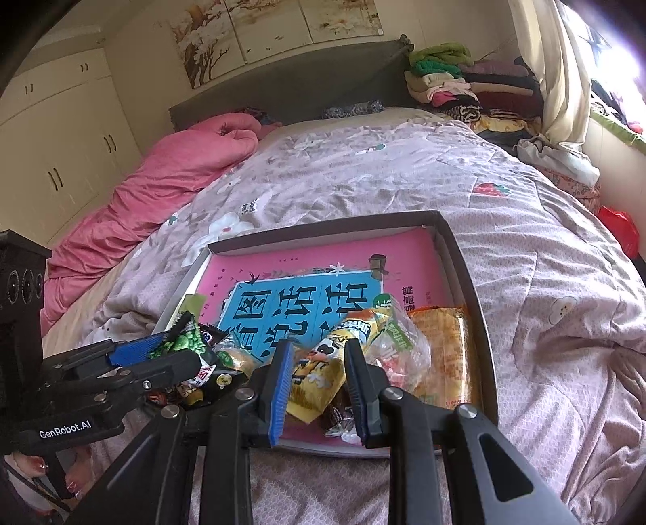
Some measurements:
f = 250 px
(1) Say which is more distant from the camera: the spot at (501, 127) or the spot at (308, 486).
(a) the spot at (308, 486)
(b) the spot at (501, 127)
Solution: b
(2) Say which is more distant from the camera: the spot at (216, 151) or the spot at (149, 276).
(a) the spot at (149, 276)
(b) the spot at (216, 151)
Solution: b
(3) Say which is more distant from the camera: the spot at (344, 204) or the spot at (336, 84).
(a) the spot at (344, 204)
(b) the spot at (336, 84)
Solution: b
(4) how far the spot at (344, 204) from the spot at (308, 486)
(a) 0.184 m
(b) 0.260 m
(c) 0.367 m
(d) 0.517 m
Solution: c
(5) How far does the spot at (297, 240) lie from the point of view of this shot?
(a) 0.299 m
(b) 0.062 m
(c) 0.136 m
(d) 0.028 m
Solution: a
